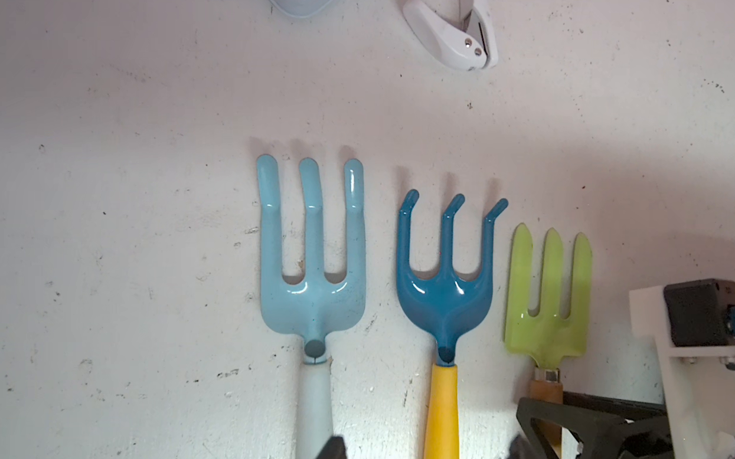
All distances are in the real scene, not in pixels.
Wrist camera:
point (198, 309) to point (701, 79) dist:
43.5 centimeters.
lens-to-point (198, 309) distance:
25.3 centimeters.
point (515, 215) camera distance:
28.5 centimeters.
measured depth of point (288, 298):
25.2 centimeters.
